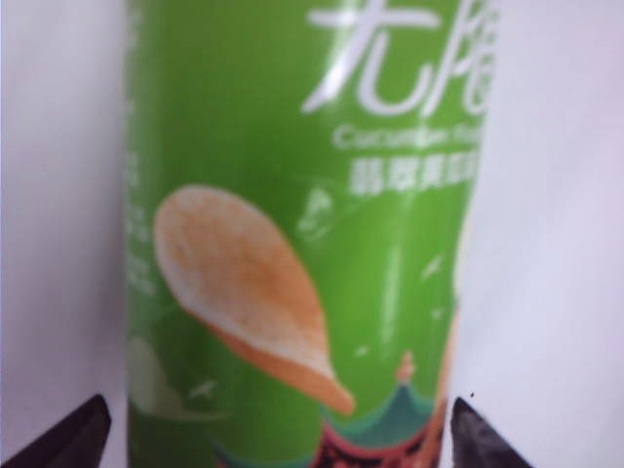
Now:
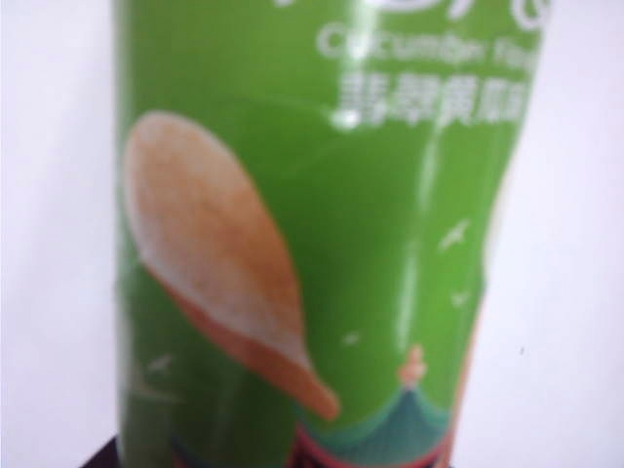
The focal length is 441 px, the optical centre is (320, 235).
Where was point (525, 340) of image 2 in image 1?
[478, 380]
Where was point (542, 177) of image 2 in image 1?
[499, 162]
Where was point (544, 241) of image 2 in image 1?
[502, 247]
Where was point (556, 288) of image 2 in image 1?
[516, 309]
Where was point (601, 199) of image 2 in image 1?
[570, 193]
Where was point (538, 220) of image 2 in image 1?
[494, 220]
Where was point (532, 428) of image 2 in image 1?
out of view
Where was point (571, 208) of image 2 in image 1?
[535, 203]
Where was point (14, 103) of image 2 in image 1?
out of view
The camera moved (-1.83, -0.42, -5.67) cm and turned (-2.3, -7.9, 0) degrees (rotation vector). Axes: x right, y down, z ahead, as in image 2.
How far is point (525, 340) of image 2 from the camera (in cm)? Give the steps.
Match in image 1: (478, 380)
Lens distortion: small
With the camera's turn undone = (478, 380) rotated by (2.3, 7.9, 0) degrees = (548, 369)
Disparity in y = 369 - 340 = 29 px
Pixels from centre = 369 - 235 = 134 px
Depth = (focal length * move down - pixels from centre * move ahead) / disparity = (441 * (-0.42) - 134 * (-5.67)) / 29 = (-185.22 - (-759.78)) / 29 = 574.56 / 29 = 19.8 cm
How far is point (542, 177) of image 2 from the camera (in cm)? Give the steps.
Match in image 1: (499, 162)
Lens distortion: small
With the camera's turn undone = (499, 162) rotated by (2.3, 7.9, 0) degrees = (576, 138)
Disparity in y = 138 - 177 = -39 px
Pixels from centre = 138 - 235 = -97 px
Depth = (focal length * move down - pixels from centre * move ahead) / disparity = (441 * (-0.42) - (-97) * (-5.67)) / (-39) = (-185.22 - 549.99) / (-39) = -735.21 / (-39) = 18.9 cm
